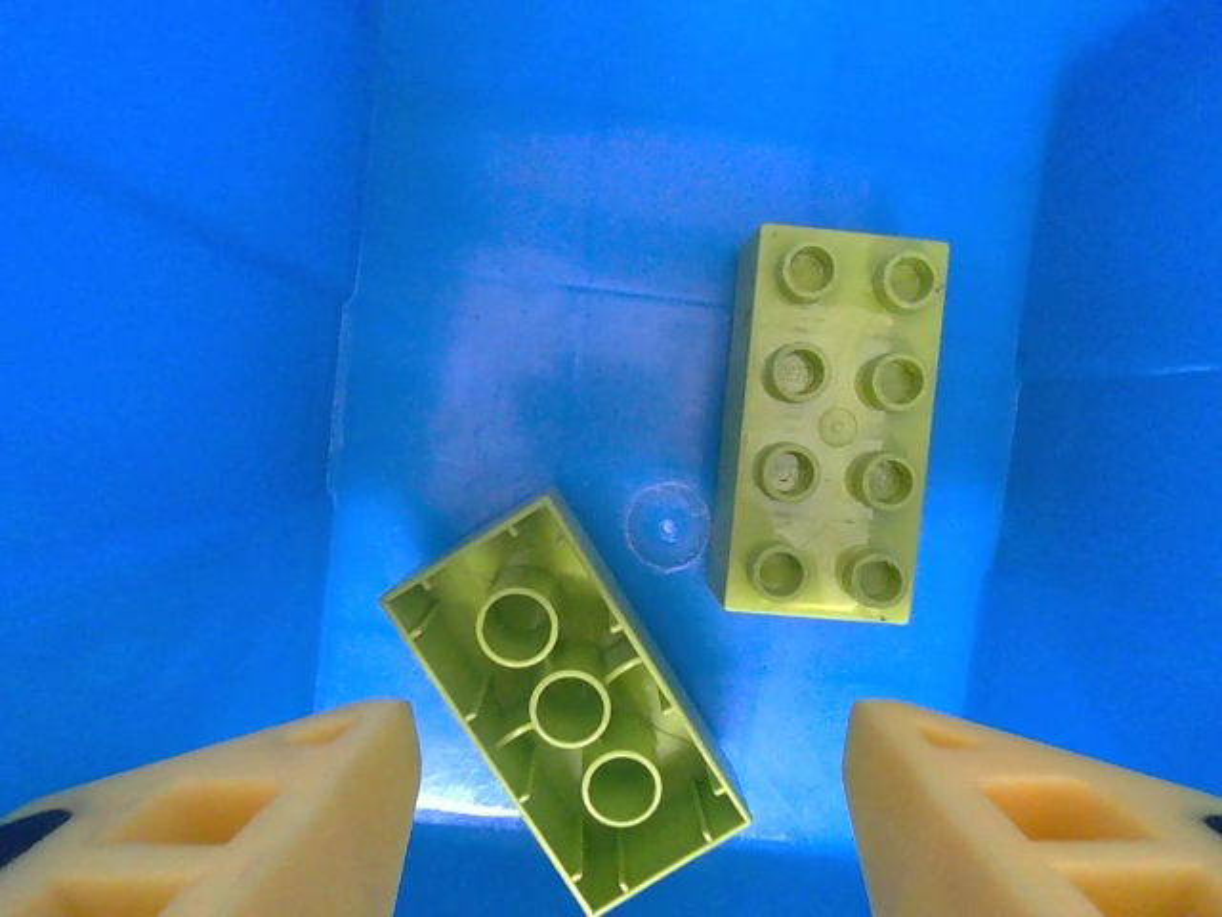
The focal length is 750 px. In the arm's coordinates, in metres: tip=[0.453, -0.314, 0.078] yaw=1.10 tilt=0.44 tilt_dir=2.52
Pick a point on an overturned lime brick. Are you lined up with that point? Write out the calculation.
Overturned lime brick: pixel (568, 705)
Where the gripper would land: (619, 677)
Gap right in the picture ≈ -0.008 m
Gap up in the picture ≈ -0.005 m
Picture right, in the arm's axes = (cos(yaw), sin(yaw)) = (cos(1.10), sin(1.10)) = (0.454, 0.891)
Picture up, in the arm's axes = (-sin(yaw), cos(yaw)) = (-0.891, 0.454)
Move = gap right × picture right + gap up × picture up = -0.008 × (0.454, 0.891) + (-0.005) × (-0.891, 0.454) = (0.001, -0.009) m
New position = tip + move = (0.453, -0.314) + (0.001, -0.009) = (0.454, -0.323) m
Length of the move = √(0.001² + (-0.009)²) = 0.009 m
Lined up (within 0.02 m)? 0.009 < 0.02, so yes
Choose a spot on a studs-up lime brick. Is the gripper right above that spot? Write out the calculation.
Studs-up lime brick: pixel (837, 446)
Where the gripper would land: (619, 677)
Gap right in the picture ≈ 0.035 m
Gap up in the picture ≈ 0.037 m
Picture right, in the arm's axes = (cos(yaw), sin(yaw)) = (cos(1.10), sin(1.10)) = (0.454, 0.891)
Picture up, in the arm's axes = (-sin(yaw), cos(yaw)) = (-0.891, 0.454)
Move = gap right × picture right + gap up × picture up = 0.035 × (0.454, 0.891) + 0.037 × (-0.891, 0.454) = (-0.017, 0.048) m
New position = tip + move = (0.453, -0.314) + (-0.017, 0.048) = (0.436, -0.266) m
Length of the move = √((-0.017)² + 0.048²) = 0.051 m
Lined up (within 0.02 m)? 0.051 ≥ 0.02, so no
